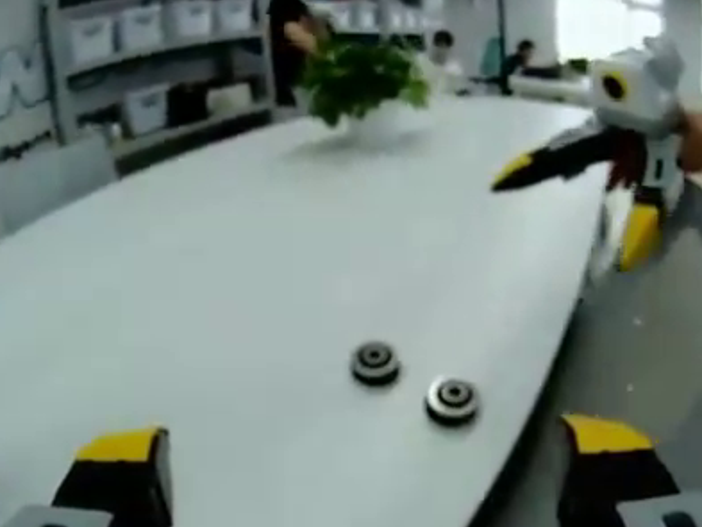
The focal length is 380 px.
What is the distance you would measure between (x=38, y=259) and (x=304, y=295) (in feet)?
2.056

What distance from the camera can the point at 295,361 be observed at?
34.9 centimetres

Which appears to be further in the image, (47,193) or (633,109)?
(47,193)

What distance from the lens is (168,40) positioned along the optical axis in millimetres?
1800

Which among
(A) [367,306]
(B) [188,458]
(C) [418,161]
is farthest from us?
(C) [418,161]

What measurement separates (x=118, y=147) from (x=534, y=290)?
2.211m

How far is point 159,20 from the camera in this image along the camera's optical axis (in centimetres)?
168.1

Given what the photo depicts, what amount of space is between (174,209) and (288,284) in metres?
0.417

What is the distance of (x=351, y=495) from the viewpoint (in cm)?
23.2

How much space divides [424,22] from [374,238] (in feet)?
12.993

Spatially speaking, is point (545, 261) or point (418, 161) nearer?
point (545, 261)

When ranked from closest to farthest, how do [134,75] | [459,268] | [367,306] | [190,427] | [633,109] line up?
1. [633,109]
2. [190,427]
3. [367,306]
4. [459,268]
5. [134,75]

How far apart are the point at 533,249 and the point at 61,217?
3.611 ft

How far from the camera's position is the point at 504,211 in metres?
0.581

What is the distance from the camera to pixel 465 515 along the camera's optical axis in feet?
0.682

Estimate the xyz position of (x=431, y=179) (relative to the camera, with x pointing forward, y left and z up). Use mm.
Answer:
(729, -159, 166)

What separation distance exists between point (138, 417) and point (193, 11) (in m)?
2.324

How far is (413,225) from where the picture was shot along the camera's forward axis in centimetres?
56.4

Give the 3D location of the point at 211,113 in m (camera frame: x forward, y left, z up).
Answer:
(2.259, 0.924, 0.986)

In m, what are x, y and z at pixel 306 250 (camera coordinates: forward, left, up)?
(0.526, 0.062, 0.017)

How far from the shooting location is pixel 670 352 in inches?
8.69

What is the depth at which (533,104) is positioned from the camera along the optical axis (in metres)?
1.528

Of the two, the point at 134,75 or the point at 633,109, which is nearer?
the point at 633,109
